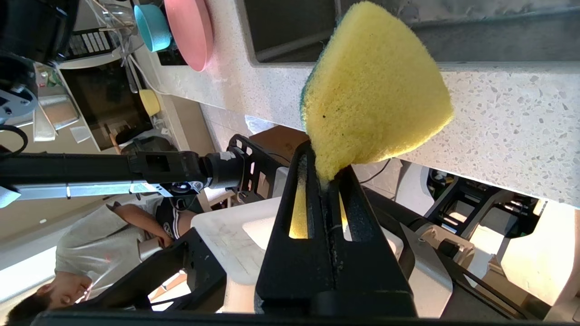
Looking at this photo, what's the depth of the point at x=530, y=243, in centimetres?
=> 84.2 centimetres
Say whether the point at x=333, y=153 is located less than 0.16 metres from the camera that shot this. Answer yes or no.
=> yes
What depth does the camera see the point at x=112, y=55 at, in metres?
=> 1.162 metres
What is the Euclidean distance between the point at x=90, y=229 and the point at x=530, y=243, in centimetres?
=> 171.7 centimetres
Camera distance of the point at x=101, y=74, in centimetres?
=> 127.4 centimetres
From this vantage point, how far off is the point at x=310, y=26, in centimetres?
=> 57.0 centimetres
